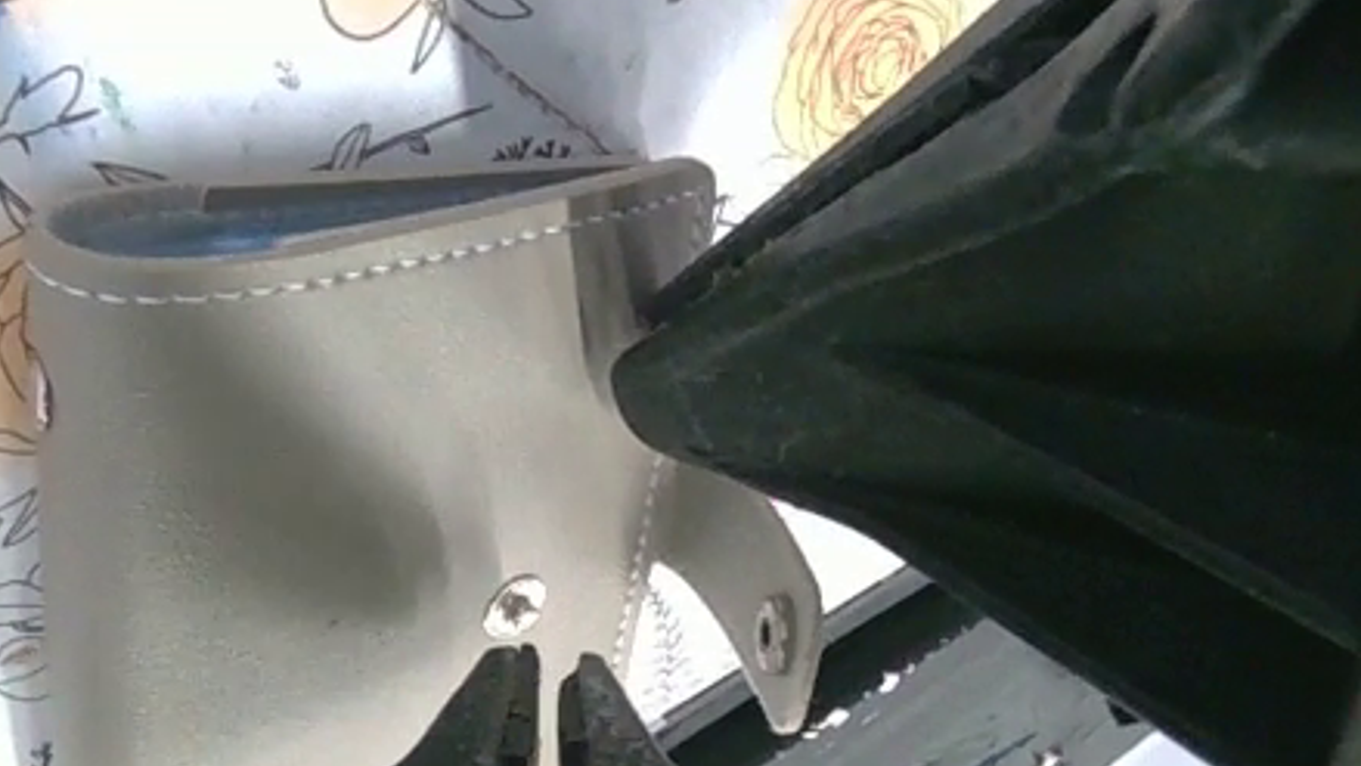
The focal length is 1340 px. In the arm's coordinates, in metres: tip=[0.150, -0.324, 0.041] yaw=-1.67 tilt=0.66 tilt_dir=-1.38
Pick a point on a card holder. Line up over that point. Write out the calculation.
Card holder: pixel (358, 494)
Where the gripper would land: (478, 613)
Offset right in the picture ≈ -0.014 m
Offset up in the picture ≈ 0.025 m
Picture right, in the arm's axes = (cos(yaw), sin(yaw)) = (cos(-1.67), sin(-1.67)) = (-0.099, -0.995)
Picture up, in the arm's axes = (-sin(yaw), cos(yaw)) = (0.995, -0.099)
Move = offset right × picture right + offset up × picture up = -0.014 × (-0.099, -0.995) + 0.025 × (0.995, -0.099) = (0.026, 0.011) m
Goal = tip + move = (0.150, -0.324) + (0.026, 0.011) = (0.176, -0.313) m
Distance to move = √(0.026² + 0.011²) = 0.028 m
Already lined up (within 0.02 m)? 0.028 ≥ 0.02, so no
